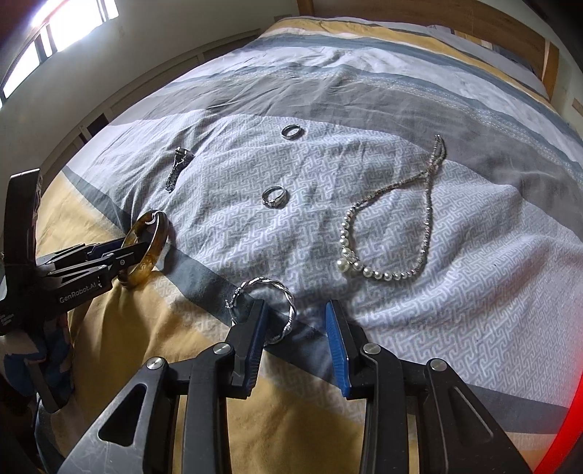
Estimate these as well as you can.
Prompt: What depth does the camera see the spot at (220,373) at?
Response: 0.064 metres

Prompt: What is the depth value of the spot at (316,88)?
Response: 0.261 metres

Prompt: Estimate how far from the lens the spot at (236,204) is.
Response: 0.161 metres

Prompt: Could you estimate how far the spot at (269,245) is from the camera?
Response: 0.137 metres

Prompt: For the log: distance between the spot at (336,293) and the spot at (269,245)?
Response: 0.050 metres

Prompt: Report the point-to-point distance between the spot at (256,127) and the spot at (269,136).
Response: 0.029 metres

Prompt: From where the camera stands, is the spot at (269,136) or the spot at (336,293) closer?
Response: the spot at (336,293)

